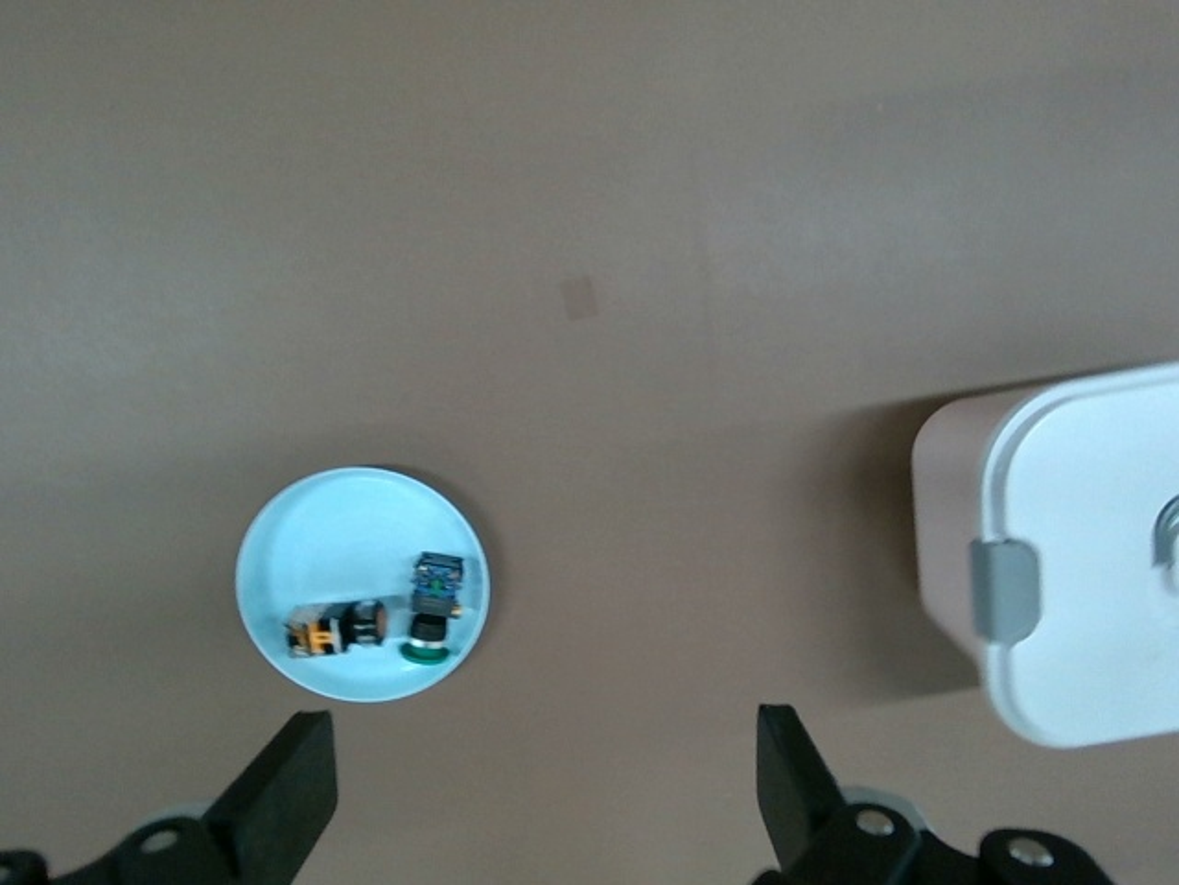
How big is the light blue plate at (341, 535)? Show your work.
True span ~ 18.5 cm
Edges: (236, 584), (489, 584)
Span in pixels = 489 - 236 = 253 px
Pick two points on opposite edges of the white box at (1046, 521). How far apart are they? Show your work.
True span ~ 22.2 cm
Edges: (1046, 386), (1046, 743)
Span in pixels = 743 - 386 = 357 px
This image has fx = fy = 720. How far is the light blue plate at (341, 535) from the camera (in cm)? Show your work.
Distance from the camera = focal length * true span / span in pixels = 720 * 18.5 / 253 = 52.6 cm
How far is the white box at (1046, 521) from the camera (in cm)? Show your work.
Distance from the camera = focal length * true span / span in pixels = 720 * 22.2 / 357 = 44.8 cm
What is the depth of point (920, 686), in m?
0.598
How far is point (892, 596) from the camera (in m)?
0.583
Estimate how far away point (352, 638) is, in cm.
52.4
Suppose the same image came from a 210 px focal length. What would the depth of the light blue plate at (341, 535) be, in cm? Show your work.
Distance from the camera = focal length * true span / span in pixels = 210 * 18.5 / 253 = 15.4 cm
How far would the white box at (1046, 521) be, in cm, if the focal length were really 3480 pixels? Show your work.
Distance from the camera = focal length * true span / span in pixels = 3480 * 22.2 / 357 = 216.4 cm
